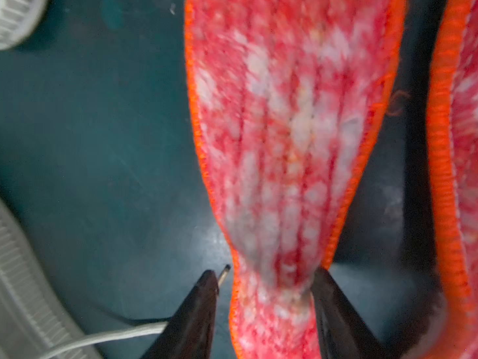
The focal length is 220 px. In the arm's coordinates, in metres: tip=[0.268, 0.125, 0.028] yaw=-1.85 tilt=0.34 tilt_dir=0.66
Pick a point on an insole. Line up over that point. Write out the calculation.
Insole: at (292, 53)
Spot straight below the gripper: (256, 286)
Gap right in the picture ≈ 0.011 m
Gap up in the picture ≈ 0.086 m
Picture right, in the arm's axes = (cos(yaw), sin(yaw)) = (cos(-1.85), sin(-1.85)) = (-0.276, -0.961)
Picture up, in the arm's axes = (-sin(yaw), cos(yaw)) = (0.961, -0.276)
Move = gap right × picture right + gap up × picture up = 0.011 × (-0.276, -0.961) + 0.086 × (0.961, -0.276) = (0.080, -0.034) m
New position = tip + move = (0.268, 0.125) + (0.080, -0.034) = (0.348, 0.091) m
Length of the move = √(0.080² + (-0.034)²) = 0.087 m
Already lined up (within 0.02 m)? 0.087 ≥ 0.02, so no
